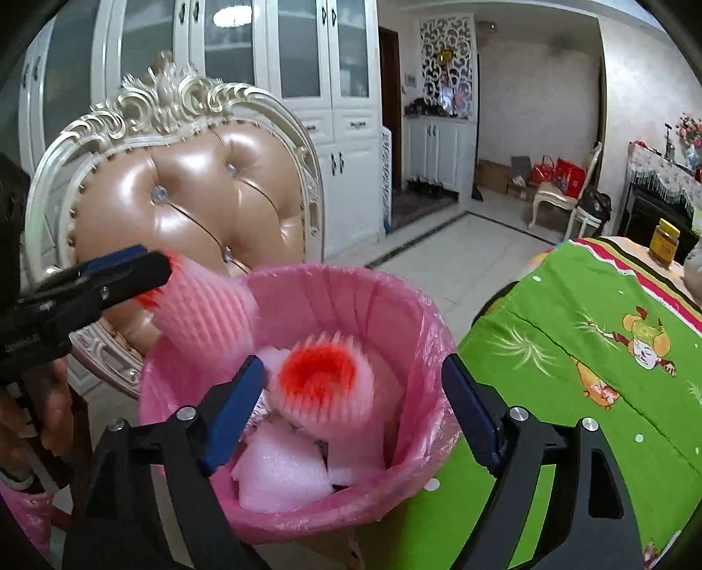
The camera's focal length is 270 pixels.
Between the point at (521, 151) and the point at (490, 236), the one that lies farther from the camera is the point at (521, 151).
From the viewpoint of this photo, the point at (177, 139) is 0.3 metres away.
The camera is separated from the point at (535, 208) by 2.1 metres.
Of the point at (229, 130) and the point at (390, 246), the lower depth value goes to the point at (229, 130).
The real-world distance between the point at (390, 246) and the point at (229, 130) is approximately 1.8 metres.
